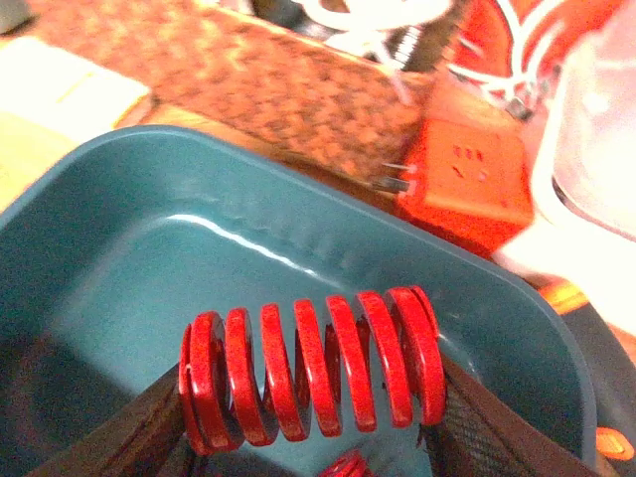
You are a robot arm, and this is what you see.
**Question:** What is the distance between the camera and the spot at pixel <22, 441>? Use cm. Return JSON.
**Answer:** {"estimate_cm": 17}

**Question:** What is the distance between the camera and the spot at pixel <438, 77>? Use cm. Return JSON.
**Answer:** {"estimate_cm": 19}

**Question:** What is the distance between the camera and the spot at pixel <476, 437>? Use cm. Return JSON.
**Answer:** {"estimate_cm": 6}

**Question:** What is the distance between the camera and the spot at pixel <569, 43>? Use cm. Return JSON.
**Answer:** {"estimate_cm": 30}

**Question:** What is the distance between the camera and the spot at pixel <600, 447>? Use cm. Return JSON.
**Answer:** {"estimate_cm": 19}

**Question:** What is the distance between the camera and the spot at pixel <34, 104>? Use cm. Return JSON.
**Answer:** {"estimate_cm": 24}

